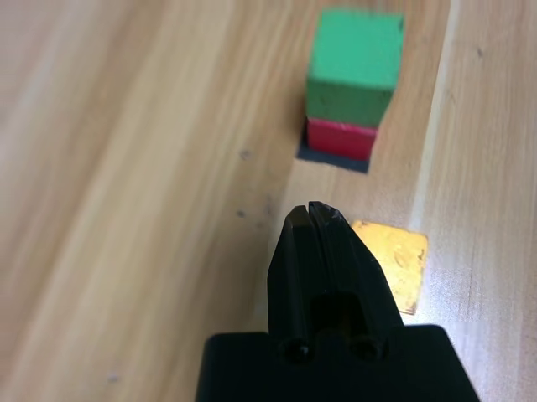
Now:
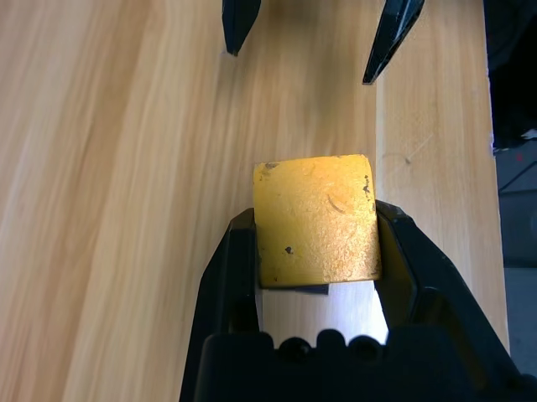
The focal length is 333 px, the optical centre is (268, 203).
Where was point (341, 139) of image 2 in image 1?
[408, 22]
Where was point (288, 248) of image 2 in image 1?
moved
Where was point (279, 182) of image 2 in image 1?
moved
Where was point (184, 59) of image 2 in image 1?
out of view
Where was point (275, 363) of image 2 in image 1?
on the gripper
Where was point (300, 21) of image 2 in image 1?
out of view
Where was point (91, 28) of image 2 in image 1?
out of view
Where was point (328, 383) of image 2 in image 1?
on the gripper
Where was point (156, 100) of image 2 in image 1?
out of view
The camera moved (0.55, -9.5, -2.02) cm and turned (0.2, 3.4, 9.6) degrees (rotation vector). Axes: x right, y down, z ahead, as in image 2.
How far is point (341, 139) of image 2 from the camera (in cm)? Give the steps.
In image 1: (408, 22)
Lens distortion: small
Corrected for the turn = (408, 22) rotated by (-0.2, -3.4, -9.6) degrees = (354, 8)
Parallax in y = 8 - 139 = -131 px
Pixels from centre = 8 - 203 = -195 px
Depth = (focal length * move down - pixels from centre * move ahead) / parallax = (333 * (-9.5) - (-195) * (-2.02)) / (-131) = (-3163.5 - 393.9) / (-131) = -3557.4 / (-131) = 27.2 cm
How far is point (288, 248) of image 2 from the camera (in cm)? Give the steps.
In image 1: it moved, so can't triangulate
Depth: about 10.8 cm
